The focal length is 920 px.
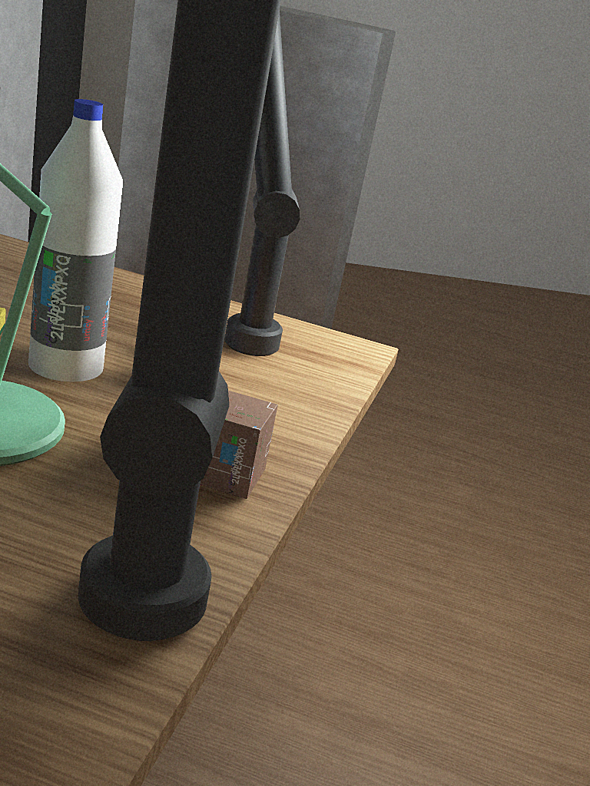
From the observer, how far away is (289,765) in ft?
4.57

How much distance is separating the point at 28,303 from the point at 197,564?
2.106 feet

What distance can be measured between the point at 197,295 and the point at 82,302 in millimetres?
463

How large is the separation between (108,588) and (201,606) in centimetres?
7.5

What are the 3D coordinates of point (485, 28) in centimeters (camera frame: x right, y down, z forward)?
(72.4, -138.3, 348.4)

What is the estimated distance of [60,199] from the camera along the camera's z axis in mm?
980

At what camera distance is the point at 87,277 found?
3.350 ft

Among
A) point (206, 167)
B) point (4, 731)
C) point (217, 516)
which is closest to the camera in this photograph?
point (206, 167)

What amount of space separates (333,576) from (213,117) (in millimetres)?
1402

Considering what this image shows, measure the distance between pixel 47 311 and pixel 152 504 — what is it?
43.9 centimetres

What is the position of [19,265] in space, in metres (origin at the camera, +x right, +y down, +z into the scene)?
(-0.415, -0.193, 1.384)

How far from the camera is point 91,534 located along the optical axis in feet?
2.67

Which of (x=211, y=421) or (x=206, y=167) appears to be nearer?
(x=206, y=167)

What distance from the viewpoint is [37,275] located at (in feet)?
3.39

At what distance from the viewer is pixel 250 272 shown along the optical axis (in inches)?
47.73

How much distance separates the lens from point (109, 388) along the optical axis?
3.531 feet

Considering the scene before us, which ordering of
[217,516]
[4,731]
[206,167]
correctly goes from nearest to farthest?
[206,167], [4,731], [217,516]

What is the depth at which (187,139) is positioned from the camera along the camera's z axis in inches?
22.19

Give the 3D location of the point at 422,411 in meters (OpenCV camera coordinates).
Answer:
(0.368, 0.052, 2.640)

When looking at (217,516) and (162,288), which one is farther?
(217,516)

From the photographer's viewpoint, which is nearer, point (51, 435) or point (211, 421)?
point (211, 421)

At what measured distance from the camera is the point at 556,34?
11.593ft

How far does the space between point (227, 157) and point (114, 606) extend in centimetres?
34.2
